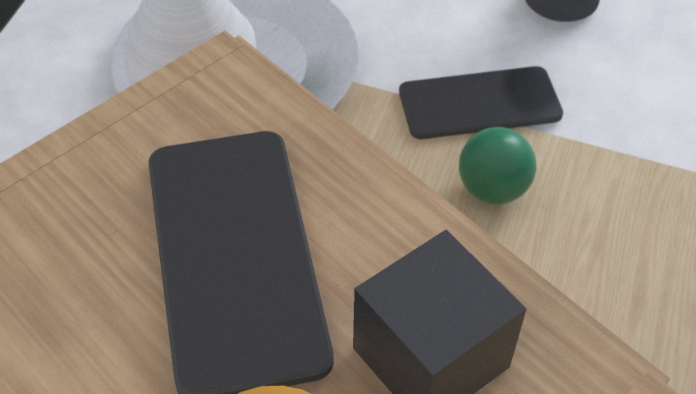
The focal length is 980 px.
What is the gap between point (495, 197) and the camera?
828 millimetres

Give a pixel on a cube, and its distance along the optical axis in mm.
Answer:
(436, 322), 390 mm

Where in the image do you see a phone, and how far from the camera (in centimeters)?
(236, 267), 45.5 centimeters

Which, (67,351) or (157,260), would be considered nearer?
(67,351)

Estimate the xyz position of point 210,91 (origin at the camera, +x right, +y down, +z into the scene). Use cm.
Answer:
(-7.5, -5.8, 53.6)

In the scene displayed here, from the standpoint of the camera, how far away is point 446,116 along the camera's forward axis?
916mm

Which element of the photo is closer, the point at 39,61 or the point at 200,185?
the point at 200,185

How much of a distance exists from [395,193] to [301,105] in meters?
0.077

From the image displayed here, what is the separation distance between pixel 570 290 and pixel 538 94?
0.703 ft

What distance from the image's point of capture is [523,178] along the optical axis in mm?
821

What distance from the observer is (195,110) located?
52.7cm

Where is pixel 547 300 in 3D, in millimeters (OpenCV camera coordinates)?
(93, 48, 455)

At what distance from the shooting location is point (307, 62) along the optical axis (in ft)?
3.162

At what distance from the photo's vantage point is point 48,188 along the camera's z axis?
1.619ft

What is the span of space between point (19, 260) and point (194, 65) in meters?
0.149

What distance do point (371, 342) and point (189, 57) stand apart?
0.717 feet

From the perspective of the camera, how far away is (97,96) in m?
0.941

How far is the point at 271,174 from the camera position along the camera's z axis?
489 millimetres

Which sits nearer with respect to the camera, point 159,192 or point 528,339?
point 528,339
